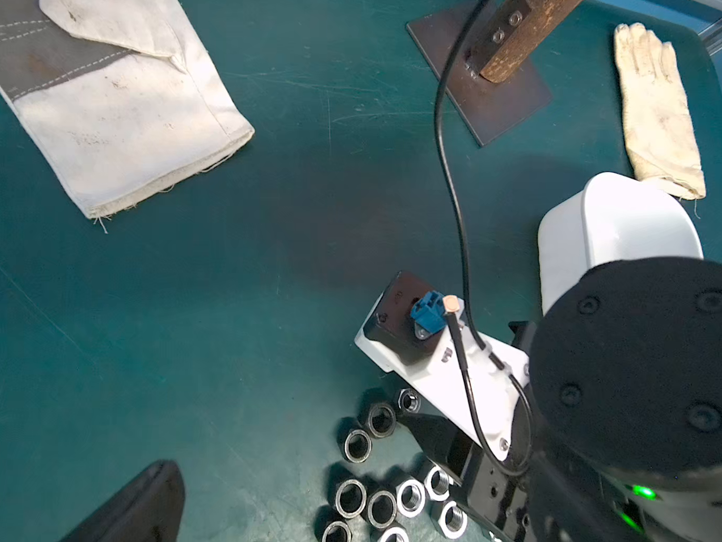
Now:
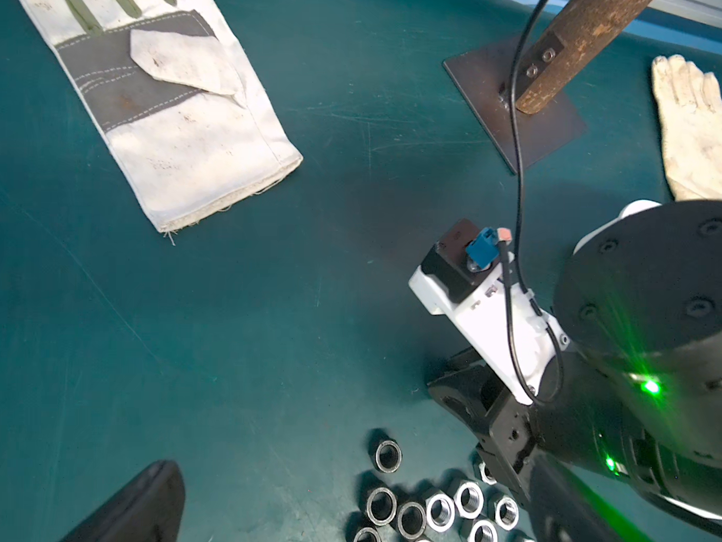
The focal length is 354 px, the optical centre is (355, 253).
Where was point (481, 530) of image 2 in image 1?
[451, 510]
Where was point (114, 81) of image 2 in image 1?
[20, 38]
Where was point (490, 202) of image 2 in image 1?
[458, 176]
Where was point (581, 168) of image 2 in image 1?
[546, 139]
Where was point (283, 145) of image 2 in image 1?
[232, 116]
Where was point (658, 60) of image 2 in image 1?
[620, 28]
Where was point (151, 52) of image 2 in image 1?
[66, 4]
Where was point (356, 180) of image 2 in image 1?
[316, 155]
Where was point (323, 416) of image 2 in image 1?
[287, 409]
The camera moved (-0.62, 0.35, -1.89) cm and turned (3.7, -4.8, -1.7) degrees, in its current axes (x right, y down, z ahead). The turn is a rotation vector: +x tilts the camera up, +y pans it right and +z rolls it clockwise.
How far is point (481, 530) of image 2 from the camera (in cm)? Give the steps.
Same point in image 1: (451, 510)
Lens distortion: small, but non-square pixels can throw off triangulation
Estimated depth ≈ 26.5 cm
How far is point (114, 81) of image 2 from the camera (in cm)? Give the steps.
Same point in image 1: (20, 38)
Lens distortion: small, but non-square pixels can throw off triangulation
Estimated depth ≈ 27.0 cm
